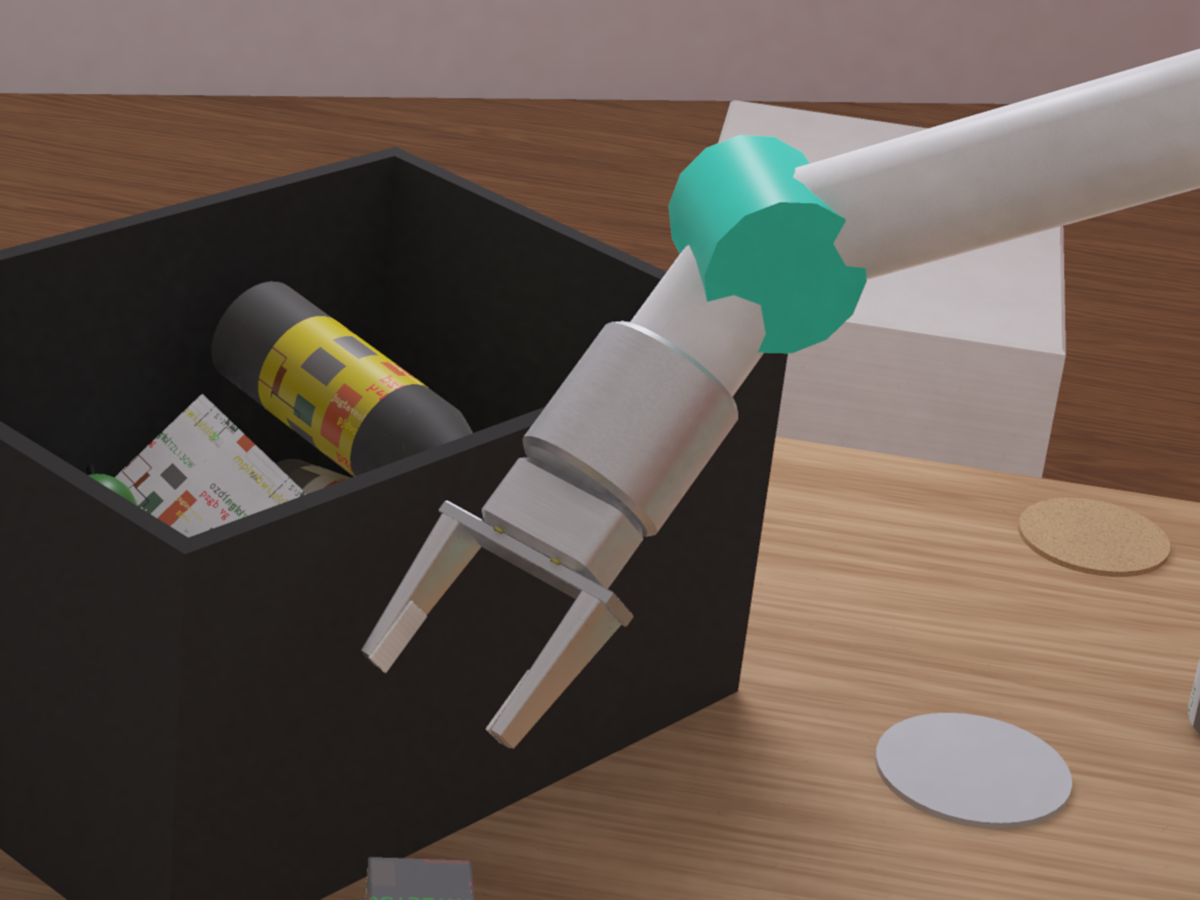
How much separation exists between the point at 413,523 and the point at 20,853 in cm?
25.4

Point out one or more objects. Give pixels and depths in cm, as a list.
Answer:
- bottle [328,381]: 146.0 cm

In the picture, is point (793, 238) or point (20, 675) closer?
point (793, 238)

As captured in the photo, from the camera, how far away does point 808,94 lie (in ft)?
15.427

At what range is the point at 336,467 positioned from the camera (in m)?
1.678

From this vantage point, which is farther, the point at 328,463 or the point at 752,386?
the point at 328,463

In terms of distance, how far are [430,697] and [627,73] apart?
334.3cm

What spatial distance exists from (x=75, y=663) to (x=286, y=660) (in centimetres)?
9.5

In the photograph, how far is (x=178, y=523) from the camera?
1447 millimetres

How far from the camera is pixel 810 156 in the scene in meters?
2.837

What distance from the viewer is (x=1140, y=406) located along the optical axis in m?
3.755

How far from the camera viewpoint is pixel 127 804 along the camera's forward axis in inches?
49.65

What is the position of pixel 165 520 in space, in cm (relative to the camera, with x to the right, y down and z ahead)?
(-22.4, 3.6, 145.0)

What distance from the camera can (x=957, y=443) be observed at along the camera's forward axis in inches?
99.29

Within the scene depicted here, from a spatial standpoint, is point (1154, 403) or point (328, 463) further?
point (1154, 403)

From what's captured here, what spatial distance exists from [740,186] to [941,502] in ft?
1.997

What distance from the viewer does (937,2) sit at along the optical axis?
15.363ft

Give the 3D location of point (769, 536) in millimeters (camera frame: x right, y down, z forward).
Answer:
(103, 53, 1715)
